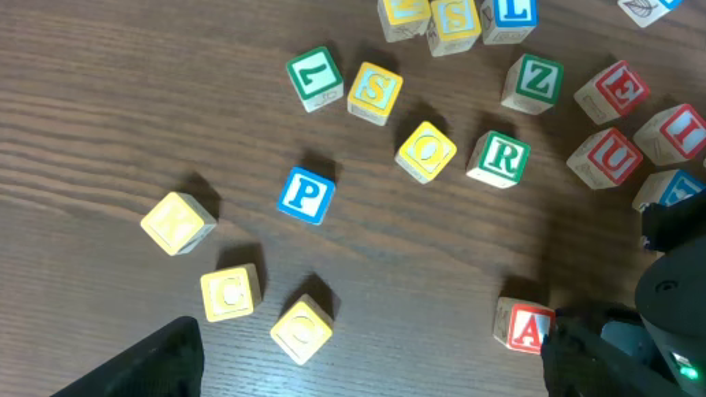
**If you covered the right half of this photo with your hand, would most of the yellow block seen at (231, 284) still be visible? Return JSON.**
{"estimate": "yes"}

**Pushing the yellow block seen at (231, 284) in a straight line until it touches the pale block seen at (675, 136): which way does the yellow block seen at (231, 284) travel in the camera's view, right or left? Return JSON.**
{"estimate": "right"}

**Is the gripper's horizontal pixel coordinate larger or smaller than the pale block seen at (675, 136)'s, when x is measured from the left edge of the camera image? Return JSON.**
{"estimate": "smaller"}

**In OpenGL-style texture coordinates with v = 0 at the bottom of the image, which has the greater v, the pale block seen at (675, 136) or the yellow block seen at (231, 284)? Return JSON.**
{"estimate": "the pale block"}

